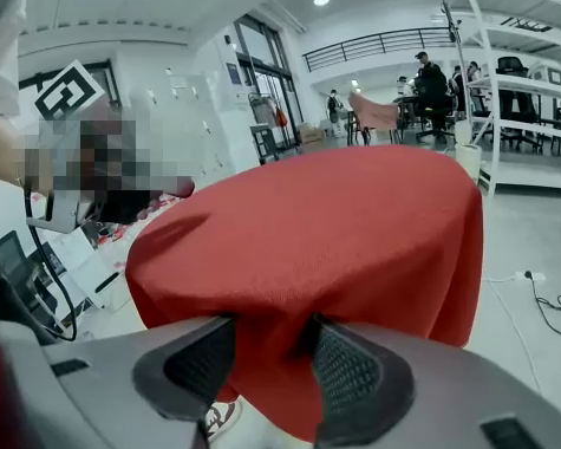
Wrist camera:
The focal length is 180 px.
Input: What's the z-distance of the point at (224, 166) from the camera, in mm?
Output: 2168 mm
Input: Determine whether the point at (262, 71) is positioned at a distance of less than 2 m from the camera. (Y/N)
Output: N
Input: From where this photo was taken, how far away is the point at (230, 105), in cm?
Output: 272.6 cm
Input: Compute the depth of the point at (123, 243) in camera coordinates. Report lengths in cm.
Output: 126.4 cm
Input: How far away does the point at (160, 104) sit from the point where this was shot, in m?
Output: 1.387 m
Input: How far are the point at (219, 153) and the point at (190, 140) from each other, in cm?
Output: 40.7 cm
